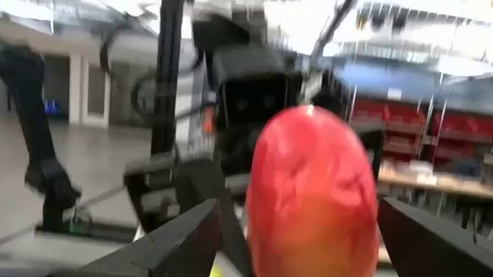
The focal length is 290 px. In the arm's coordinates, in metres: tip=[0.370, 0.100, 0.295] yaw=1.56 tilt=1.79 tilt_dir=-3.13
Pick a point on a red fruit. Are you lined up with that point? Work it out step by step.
Red fruit: at (313, 207)
Spot straight below the gripper: (298, 208)
Offset right in the image ≈ 0.003 m
Offset up in the image ≈ -0.015 m
Image right, in the arm's axes = (cos(yaw), sin(yaw)) = (cos(1.56), sin(1.56)) = (0.011, 1.000)
Image up, in the arm's axes = (-sin(yaw), cos(yaw)) = (-1.000, 0.011)
Move = offset right × image right + offset up × image up = 0.003 × (0.011, 1.000) + (-0.015) × (-1.000, 0.011) = (0.015, 0.003) m
New position = tip + move = (0.370, 0.100) + (0.015, 0.003) = (0.385, 0.103) m
Distance to move = √(0.015² + 0.003²) = 0.015 m
Lined up (within 0.02 m)? 0.015 < 0.02, so yes
